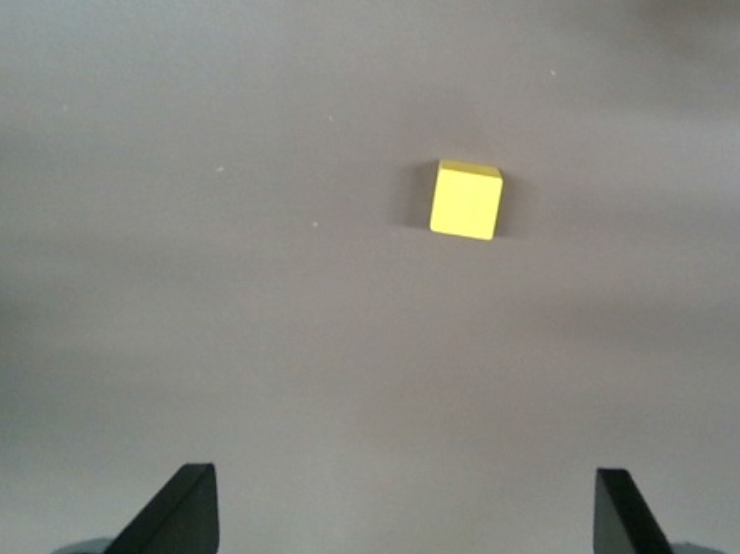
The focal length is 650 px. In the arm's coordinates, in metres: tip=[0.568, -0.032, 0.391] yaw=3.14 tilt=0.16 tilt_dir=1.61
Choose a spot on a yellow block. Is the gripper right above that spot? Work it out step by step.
Yellow block: at (468, 197)
Where the gripper would land: (432, 207)
Offset right in the picture ≈ 0.027 m
Offset up in the picture ≈ 0.008 m
Picture right, in the arm's axes = (cos(yaw), sin(yaw)) = (cos(3.14), sin(3.14)) = (-1.000, 0.002)
Picture up, in the arm's axes = (-sin(yaw), cos(yaw)) = (-0.002, -1.000)
Move = offset right * picture right + offset up * picture up = 0.027 * (-1.000, 0.002) + 0.008 * (-0.002, -1.000) = (-0.027, -0.008) m
Target = tip + move = (0.568, -0.032) + (-0.027, -0.008) = (0.541, -0.040) m
Distance to move = sqrt((-0.027)^2 + (-0.008)^2) = 0.028 m
Lined up (within 0.02 m)? 0.028 >= 0.02, so no
